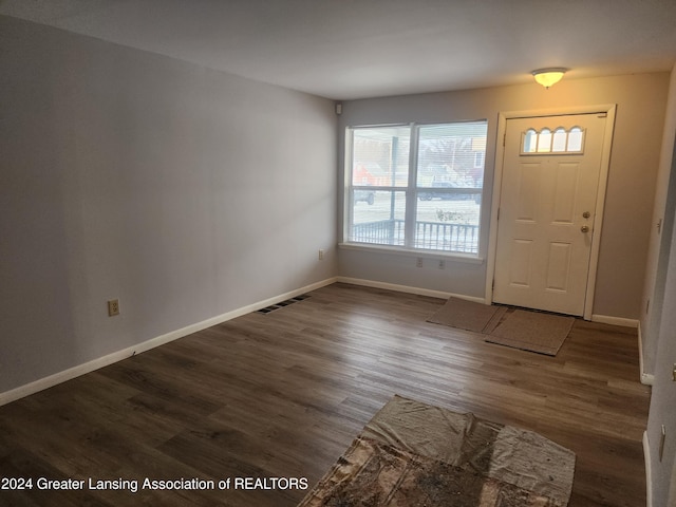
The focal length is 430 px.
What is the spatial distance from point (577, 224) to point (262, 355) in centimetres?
320

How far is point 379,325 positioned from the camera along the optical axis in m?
4.00

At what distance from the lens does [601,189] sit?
3.95 m

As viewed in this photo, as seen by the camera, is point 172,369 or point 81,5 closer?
point 81,5

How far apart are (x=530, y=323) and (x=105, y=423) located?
3561 millimetres

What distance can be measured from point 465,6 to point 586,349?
2.78 metres

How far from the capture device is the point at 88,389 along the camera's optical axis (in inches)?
108

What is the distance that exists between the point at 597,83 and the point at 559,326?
7.35ft

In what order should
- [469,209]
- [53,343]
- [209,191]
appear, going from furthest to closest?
[469,209], [209,191], [53,343]

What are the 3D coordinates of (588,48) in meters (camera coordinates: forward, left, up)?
(2.93, -1.73, 1.41)

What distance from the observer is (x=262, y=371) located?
3018 mm

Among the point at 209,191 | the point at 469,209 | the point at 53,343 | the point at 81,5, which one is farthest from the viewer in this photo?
the point at 469,209

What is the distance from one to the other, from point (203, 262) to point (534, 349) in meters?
2.91

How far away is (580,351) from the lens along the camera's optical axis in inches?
135

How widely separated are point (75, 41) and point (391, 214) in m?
3.57

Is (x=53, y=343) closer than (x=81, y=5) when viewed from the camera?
No

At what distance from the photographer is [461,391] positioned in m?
2.77

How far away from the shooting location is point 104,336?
3070 millimetres

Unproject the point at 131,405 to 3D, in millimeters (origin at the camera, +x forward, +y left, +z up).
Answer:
(2553, 1238, -909)

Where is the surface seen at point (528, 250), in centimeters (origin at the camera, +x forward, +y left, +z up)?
(440, -197, 3)

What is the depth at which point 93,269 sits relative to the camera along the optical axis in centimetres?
297

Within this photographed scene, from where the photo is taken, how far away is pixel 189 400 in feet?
8.55

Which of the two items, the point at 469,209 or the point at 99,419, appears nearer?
the point at 99,419
